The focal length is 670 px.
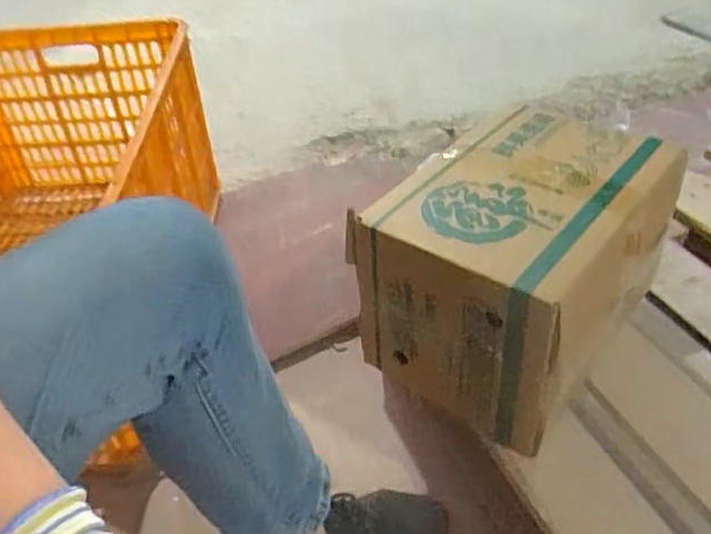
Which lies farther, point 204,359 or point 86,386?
point 204,359

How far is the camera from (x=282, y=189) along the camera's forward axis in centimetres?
119.7

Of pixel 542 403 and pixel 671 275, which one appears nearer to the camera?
pixel 542 403

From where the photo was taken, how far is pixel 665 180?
0.683 metres

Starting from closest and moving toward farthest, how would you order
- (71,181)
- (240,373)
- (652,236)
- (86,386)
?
(86,386), (240,373), (652,236), (71,181)

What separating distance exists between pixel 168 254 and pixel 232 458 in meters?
0.180

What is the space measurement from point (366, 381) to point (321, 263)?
0.823 ft

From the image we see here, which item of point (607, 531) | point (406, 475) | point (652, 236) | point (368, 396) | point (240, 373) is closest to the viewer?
point (240, 373)

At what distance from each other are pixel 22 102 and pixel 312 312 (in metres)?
0.609

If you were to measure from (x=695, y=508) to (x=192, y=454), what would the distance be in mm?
443

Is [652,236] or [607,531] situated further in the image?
[652,236]

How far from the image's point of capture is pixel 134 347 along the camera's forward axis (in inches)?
16.09

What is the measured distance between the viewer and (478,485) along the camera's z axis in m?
0.748

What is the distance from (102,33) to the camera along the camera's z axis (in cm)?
100.1

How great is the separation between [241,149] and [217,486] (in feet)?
3.065

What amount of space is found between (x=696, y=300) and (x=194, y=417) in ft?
2.041

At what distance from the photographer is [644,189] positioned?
655mm

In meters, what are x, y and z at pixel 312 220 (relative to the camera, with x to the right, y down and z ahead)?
(-0.077, -0.083, 1.171)

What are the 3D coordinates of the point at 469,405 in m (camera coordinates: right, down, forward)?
(0.111, 0.135, 0.665)

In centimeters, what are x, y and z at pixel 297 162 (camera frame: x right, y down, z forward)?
(-11.5, -20.8, 130.9)

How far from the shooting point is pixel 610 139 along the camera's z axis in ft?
2.345

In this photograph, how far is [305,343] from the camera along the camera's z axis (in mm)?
991

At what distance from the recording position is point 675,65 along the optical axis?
163.1cm
